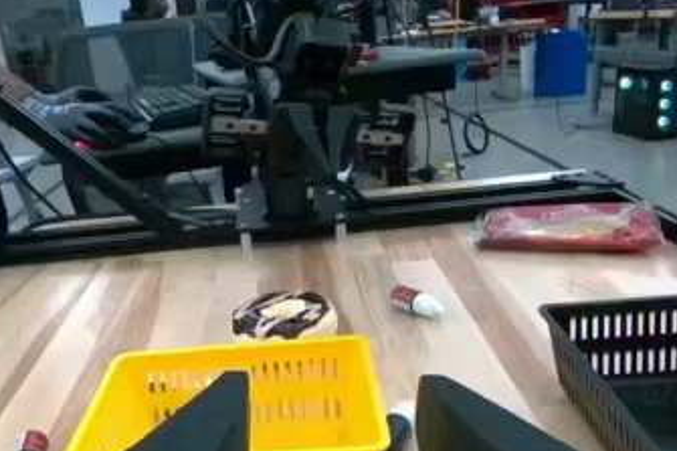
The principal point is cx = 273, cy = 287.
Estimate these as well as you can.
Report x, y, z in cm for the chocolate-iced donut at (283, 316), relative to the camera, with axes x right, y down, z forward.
(0.8, 2.1, 49.3)
